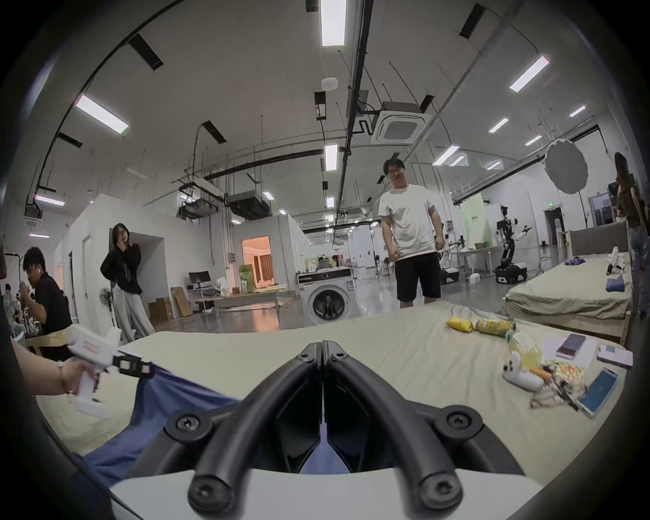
Could you work out the distance between the point at x=224, y=221 and the point at x=186, y=118 (feet)? Leave out the unit.
12.9
Could you work out the distance between the point at x=197, y=259 and the point at x=423, y=259 (feet)? Leave out the unit.
22.1
Could you work out the distance between the point at x=303, y=95 and the point at x=435, y=182 (feet)? Leave out the unit.
18.3
